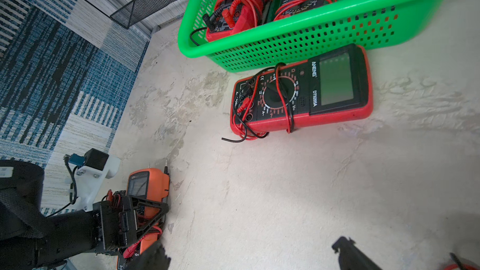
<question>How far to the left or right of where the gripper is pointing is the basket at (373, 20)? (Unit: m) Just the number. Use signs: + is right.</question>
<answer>+0.125</answer>
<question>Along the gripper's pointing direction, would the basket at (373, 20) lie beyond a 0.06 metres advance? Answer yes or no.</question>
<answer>yes</answer>
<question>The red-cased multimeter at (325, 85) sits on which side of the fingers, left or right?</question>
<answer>right</answer>
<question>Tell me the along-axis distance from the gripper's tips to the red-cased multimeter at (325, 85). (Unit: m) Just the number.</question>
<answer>0.167</answer>
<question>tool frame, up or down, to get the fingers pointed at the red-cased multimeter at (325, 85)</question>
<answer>up</answer>
